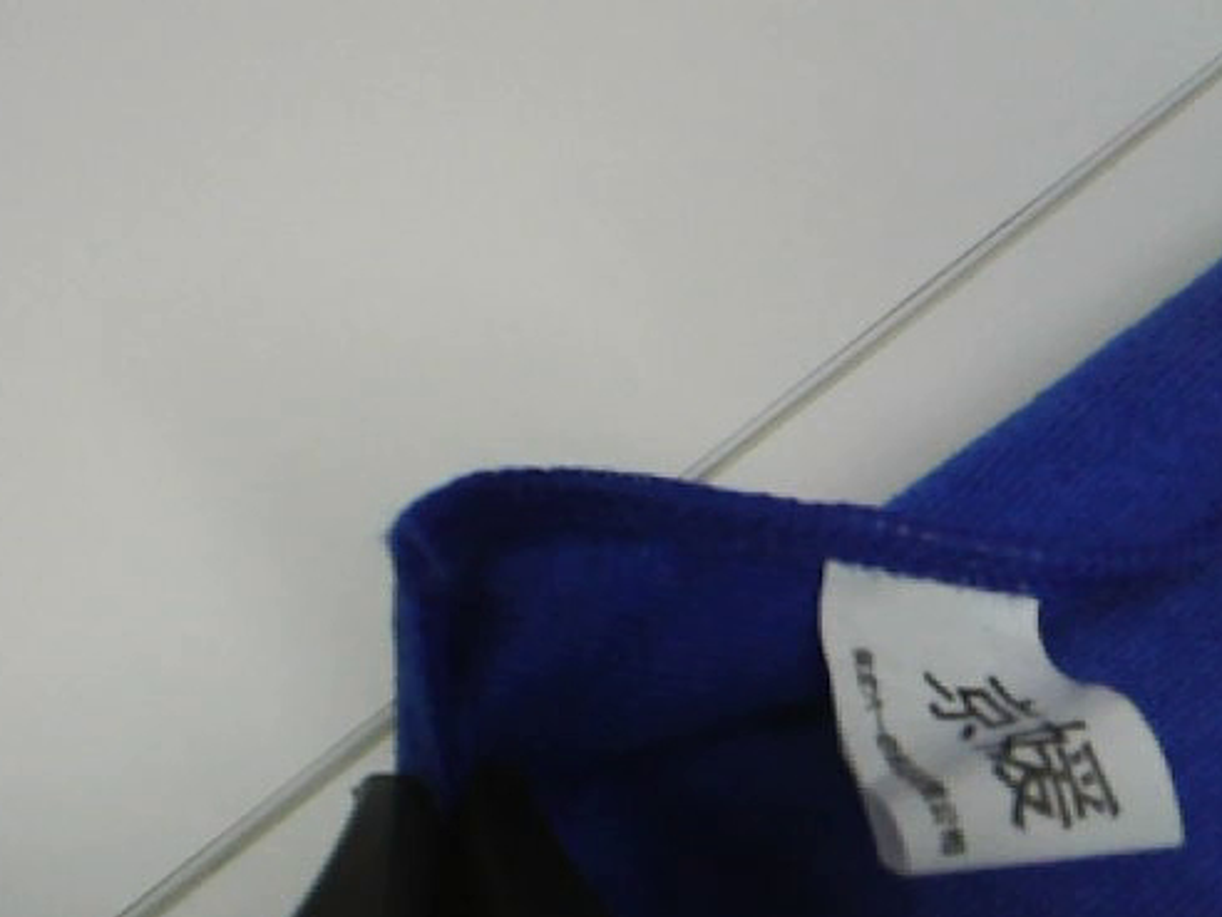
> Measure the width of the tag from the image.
roughly 3.5 cm
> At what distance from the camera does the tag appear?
roughly 15.6 cm
